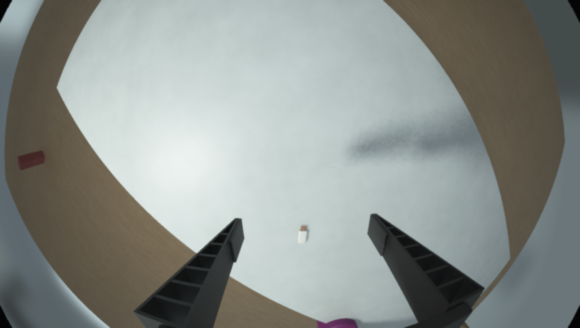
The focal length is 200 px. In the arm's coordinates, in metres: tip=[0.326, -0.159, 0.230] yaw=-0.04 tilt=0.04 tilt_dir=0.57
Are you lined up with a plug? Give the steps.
Plug: at (302, 234)
Going straight down, the gripper lands at: (294, 172)
Offset right in the image ≈ 0.011 m
Offset up in the image ≈ -0.092 m
Image right, in the arm's axes = (cos(yaw), sin(yaw)) = (cos(-0.04), sin(-0.04)) = (0.999, -0.040)
Image up, in the arm's axes = (-sin(yaw), cos(yaw)) = (0.040, 0.999)
Move = offset right × image right + offset up × image up = 0.011 × (0.999, -0.040) + (-0.092) × (0.040, 0.999) = (0.007, -0.092) m
New position = tip + move = (0.326, -0.159) + (0.007, -0.092) = (0.333, -0.251) m
Length of the move = √(0.007² + (-0.092)²) = 0.092 m
Lined up (within 0.02 m)? 0.092 ≥ 0.02, so no
